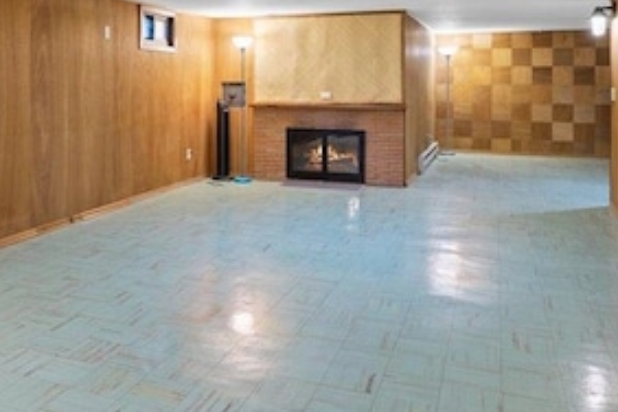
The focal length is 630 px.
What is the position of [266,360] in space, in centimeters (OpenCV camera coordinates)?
(-25, 79, 349)

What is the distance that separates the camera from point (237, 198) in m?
8.16

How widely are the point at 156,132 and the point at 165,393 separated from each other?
5553 millimetres

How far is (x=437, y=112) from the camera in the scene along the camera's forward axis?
1326 cm

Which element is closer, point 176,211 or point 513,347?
point 513,347

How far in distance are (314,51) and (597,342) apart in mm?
6057

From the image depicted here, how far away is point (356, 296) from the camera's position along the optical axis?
178 inches

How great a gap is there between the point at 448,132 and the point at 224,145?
5680mm

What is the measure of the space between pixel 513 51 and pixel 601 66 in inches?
58.6

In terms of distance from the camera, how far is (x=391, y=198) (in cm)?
831

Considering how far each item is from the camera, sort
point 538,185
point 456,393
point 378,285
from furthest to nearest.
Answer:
1. point 538,185
2. point 378,285
3. point 456,393

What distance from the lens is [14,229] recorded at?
5.64 meters

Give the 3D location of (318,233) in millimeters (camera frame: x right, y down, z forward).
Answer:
(58, 231, 6350)

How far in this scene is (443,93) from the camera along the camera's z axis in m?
13.3

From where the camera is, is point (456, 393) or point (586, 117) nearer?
point (456, 393)

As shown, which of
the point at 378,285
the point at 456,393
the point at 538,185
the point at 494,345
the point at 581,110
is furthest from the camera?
the point at 581,110

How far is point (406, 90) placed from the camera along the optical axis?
29.6 feet

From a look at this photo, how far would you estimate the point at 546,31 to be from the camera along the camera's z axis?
1251 cm

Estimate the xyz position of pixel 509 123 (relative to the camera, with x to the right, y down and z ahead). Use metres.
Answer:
(3.81, -1.69, 12.98)

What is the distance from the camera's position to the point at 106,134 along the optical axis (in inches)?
274

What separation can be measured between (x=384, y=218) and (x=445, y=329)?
3.17m

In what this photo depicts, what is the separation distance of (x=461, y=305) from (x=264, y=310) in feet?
4.21

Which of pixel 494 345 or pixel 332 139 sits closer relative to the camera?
pixel 494 345
